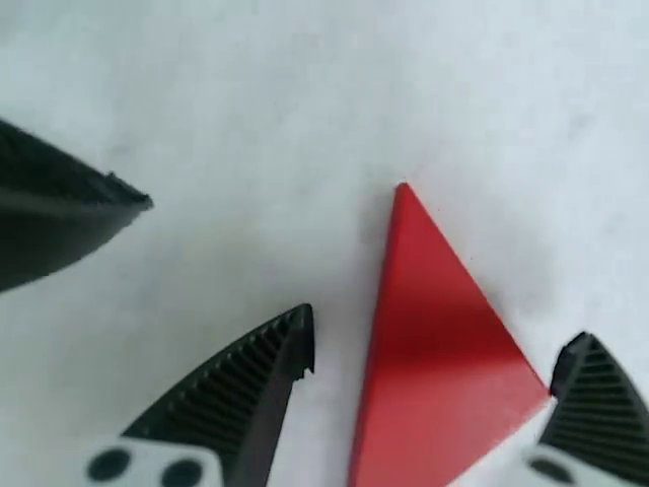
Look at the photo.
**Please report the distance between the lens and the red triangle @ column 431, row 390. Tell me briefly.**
The distance between the lens and the red triangle @ column 431, row 390 is 0.142 m.

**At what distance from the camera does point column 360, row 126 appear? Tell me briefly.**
Point column 360, row 126 appears at a camera distance of 0.135 m.

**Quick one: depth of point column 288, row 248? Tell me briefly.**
The depth of point column 288, row 248 is 0.136 m.

